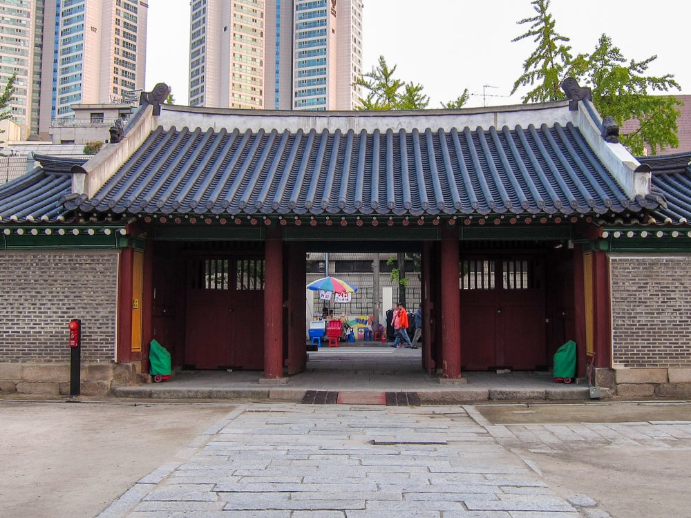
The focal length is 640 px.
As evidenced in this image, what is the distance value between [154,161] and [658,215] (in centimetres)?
907

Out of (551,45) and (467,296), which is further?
(551,45)

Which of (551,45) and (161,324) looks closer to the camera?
(161,324)

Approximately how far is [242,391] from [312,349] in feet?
20.6

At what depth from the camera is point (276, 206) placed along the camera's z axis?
1017 centimetres

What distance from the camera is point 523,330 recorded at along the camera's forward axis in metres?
13.0

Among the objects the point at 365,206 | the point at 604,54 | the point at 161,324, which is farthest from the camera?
the point at 604,54

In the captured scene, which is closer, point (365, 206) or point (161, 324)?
point (365, 206)

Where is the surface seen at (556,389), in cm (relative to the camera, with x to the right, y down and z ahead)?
(350, 216, 1056)

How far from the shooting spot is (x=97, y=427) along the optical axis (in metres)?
8.41

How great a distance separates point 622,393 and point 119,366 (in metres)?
8.42

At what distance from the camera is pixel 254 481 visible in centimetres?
569

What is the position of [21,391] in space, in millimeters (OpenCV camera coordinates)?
(-5497, 2255, 10981)

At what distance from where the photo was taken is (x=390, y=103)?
84.4ft

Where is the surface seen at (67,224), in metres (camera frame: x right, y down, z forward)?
(-4.57, -0.56, 10.64)

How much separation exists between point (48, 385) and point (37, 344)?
71cm

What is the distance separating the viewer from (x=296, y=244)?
12743 millimetres

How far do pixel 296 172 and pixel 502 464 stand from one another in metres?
7.20

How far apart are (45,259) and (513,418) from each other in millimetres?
8088

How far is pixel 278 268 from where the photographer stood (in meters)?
11.4

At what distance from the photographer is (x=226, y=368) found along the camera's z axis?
526 inches

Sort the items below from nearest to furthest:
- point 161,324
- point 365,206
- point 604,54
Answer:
point 365,206 < point 161,324 < point 604,54

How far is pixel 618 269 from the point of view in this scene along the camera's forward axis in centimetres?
1051
